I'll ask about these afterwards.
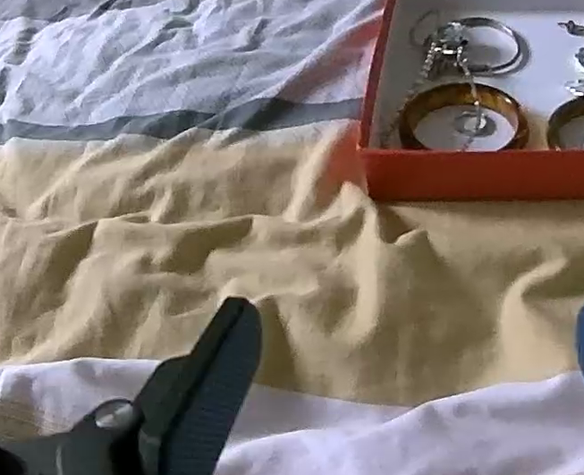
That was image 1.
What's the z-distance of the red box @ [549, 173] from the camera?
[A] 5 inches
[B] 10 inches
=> [B] 10 inches
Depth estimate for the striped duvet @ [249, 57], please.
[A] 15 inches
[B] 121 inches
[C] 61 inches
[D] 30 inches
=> [A] 15 inches
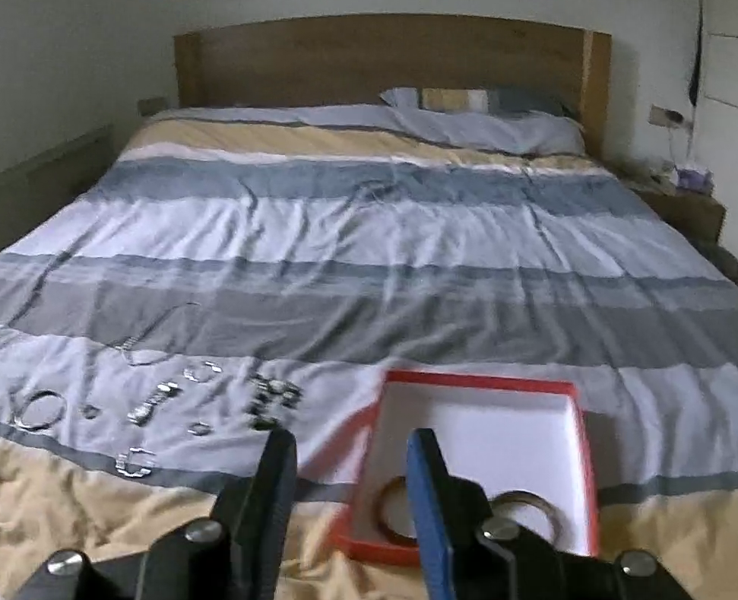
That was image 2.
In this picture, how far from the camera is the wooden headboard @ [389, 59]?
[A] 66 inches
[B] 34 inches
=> [A] 66 inches
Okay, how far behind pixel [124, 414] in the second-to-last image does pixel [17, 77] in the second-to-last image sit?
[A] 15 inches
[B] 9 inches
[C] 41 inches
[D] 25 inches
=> [A] 15 inches
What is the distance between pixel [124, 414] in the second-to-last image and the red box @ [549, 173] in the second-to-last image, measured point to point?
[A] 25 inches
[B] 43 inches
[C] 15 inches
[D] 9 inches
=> [D] 9 inches
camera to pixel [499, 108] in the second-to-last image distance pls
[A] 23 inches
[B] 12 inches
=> [B] 12 inches
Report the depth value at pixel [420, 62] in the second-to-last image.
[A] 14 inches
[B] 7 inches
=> [A] 14 inches
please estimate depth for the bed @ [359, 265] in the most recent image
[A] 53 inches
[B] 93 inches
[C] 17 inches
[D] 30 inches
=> [D] 30 inches
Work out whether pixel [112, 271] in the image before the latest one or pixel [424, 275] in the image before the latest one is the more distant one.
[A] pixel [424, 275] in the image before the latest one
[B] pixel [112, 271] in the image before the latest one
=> [B] pixel [112, 271] in the image before the latest one
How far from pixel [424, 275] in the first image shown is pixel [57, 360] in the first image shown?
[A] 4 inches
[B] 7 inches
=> [B] 7 inches
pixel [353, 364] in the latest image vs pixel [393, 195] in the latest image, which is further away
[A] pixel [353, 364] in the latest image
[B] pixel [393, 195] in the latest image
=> [B] pixel [393, 195] in the latest image
